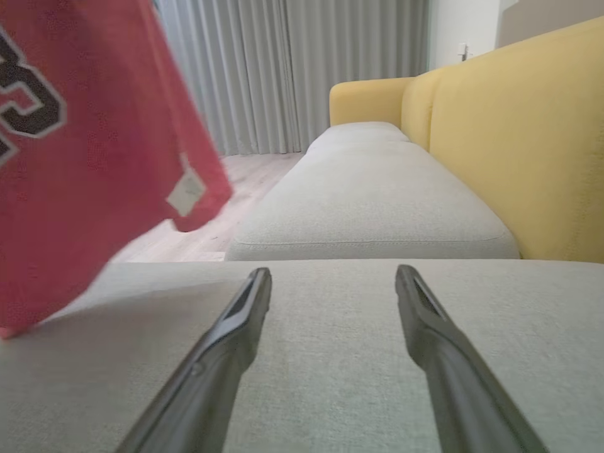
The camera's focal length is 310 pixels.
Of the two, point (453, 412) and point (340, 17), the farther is point (340, 17).
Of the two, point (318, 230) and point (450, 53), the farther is point (450, 53).
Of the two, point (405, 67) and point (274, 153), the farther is point (274, 153).
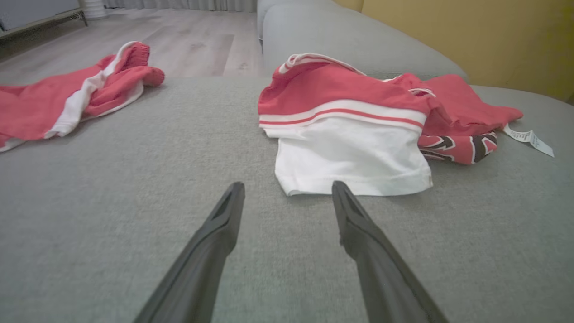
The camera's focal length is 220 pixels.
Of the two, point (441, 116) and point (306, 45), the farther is point (306, 45).
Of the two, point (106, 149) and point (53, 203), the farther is point (106, 149).
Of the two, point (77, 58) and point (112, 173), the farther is point (77, 58).
